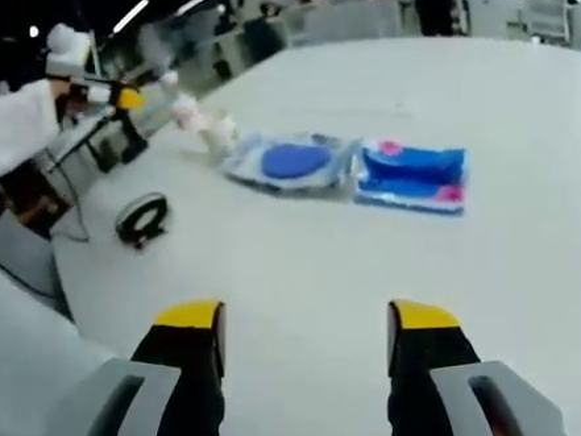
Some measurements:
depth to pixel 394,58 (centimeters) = 63.2
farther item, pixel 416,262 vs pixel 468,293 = pixel 416,262
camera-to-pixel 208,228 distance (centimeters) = 36.9
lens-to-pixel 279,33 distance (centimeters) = 305.9
